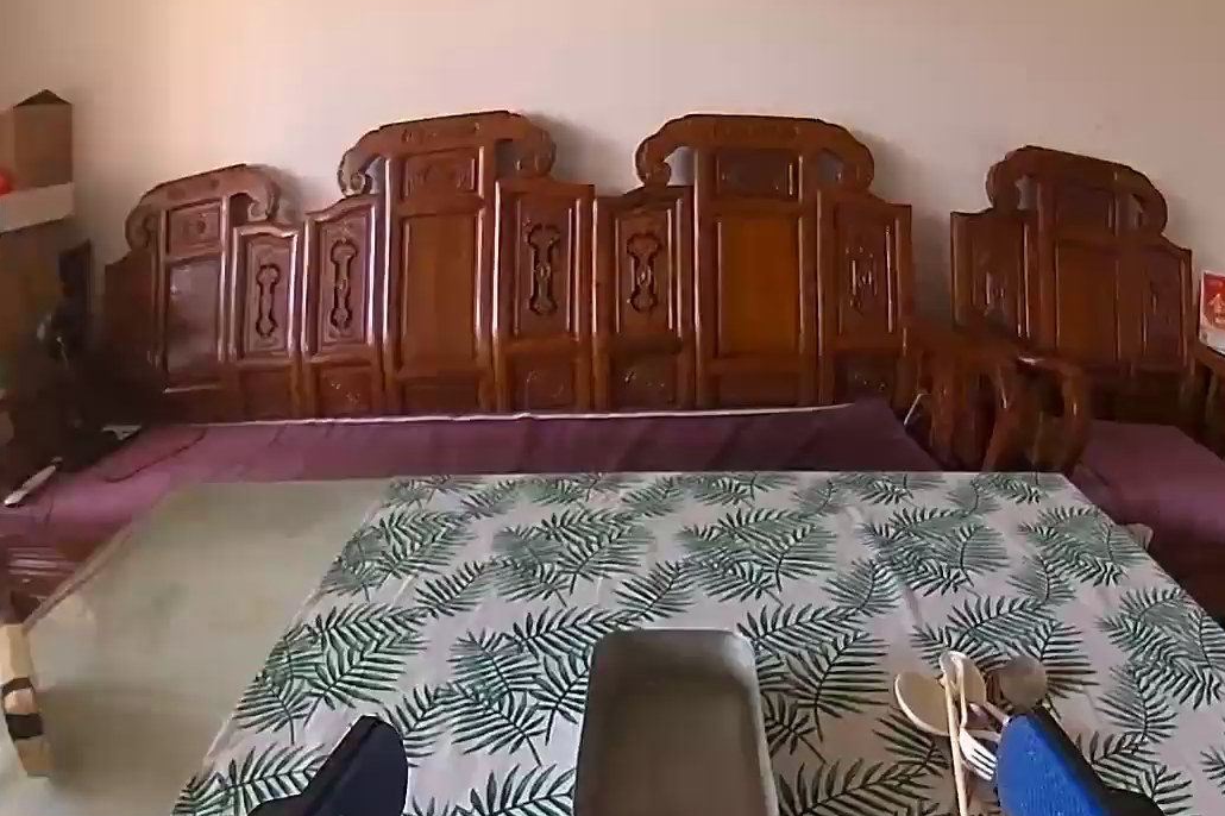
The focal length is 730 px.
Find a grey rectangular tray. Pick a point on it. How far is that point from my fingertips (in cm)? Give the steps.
Where the fingertips would meet: at (700, 704), depth: about 13.1 cm
Grey rectangular tray: at (673, 802), depth: about 46.5 cm
Ahead = object depth - fingertip depth = 46.5 - 13.1 = 33.4 cm
Right of the fingertips: about -1.9 cm
Down from the fingertips: about 15.9 cm
Straight-line distance = sqrt(ahead^2 + right^2 + down^2) = sqrt(33.4^2 + (-1.9)^2 + 15.9^2) = 37.0 cm
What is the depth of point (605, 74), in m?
1.39
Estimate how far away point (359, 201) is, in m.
1.43
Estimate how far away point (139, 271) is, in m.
1.43
